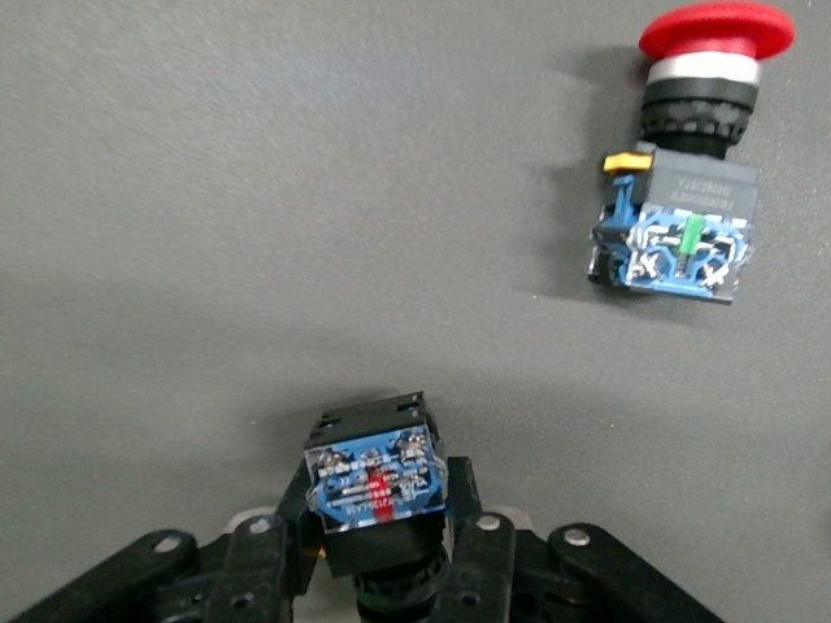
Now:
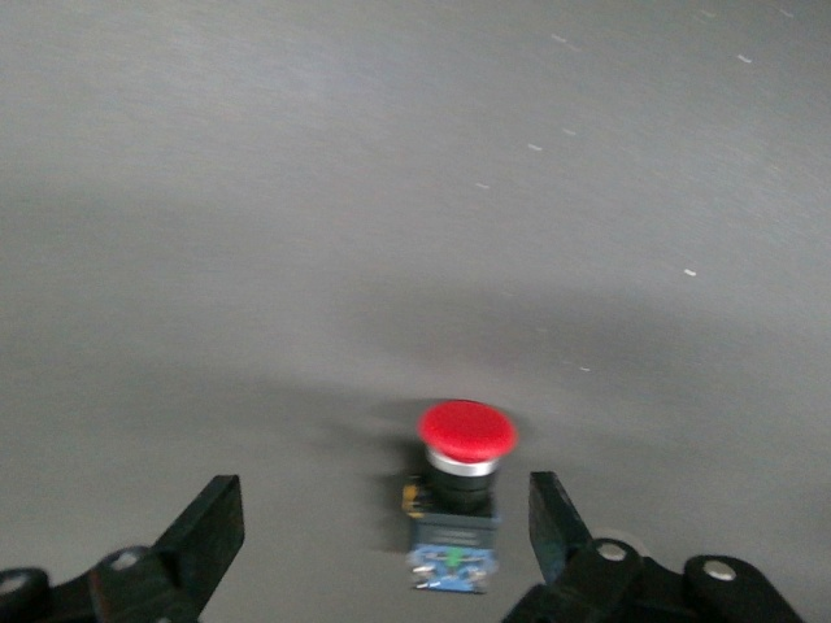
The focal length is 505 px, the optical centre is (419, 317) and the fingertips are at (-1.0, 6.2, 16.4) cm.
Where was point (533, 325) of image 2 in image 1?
out of view
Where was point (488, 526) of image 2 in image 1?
[745, 179]
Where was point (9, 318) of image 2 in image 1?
out of view
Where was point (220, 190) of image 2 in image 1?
out of view
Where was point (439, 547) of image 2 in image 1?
[674, 212]
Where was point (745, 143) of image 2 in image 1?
out of view
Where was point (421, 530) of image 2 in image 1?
[653, 178]
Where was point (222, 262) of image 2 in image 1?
out of view
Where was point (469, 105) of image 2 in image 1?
out of view
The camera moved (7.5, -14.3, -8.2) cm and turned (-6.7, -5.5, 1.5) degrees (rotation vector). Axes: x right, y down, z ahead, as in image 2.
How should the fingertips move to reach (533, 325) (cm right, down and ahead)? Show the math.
In image 1: out of view, so can't triangulate
Depth: about 21.5 cm
Right of the camera = (x - centre x) * depth / focal length = (533 - 419) * 21.5 / 505 = 4.9 cm
Down from the camera = (y - centre y) * depth / focal length = (325 - 317) * 21.5 / 505 = 0.3 cm
Offset = (right, down, depth) - fingertips = (4.9, 0.3, 21.5) - (-1.0, 6.2, 16.4) = (5.9, -5.9, 5.1) cm
If I closed now, would that point be between the fingertips? no
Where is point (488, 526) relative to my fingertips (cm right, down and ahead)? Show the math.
In image 1: (745, 179)
Lens distortion: small
Without the rotation = (745, 179) rotated by (6.7, 5.5, -1.5) degrees = (830, 90)
Disparity in y = 90 - 526 = -436 px
Pixels from centre = 90 - 317 = -227 px
Depth = (focal length * move down - pixels from centre * move ahead) / disparity = (505 * (-14.3) - (-227) * (-8.2)) / (-436) = (-7221.5 - 1861.4) / (-436) = -9082.9 / (-436) = 20.8 cm
Right of the camera = (x - centre x) * depth / focal length = (488 - 419) * 20.8 / 505 = 2.8 cm
Down from the camera = (y - centre y) * depth / focal length = (526 - 317) * 20.8 / 505 = 8.6 cm
Offset = (right, down, depth) - fingertips = (2.8, 8.6, 20.8) - (-1.0, 6.2, 16.4) = (3.8, 2.4, 4.4) cm
If I closed now, would that point be between the fingertips? no
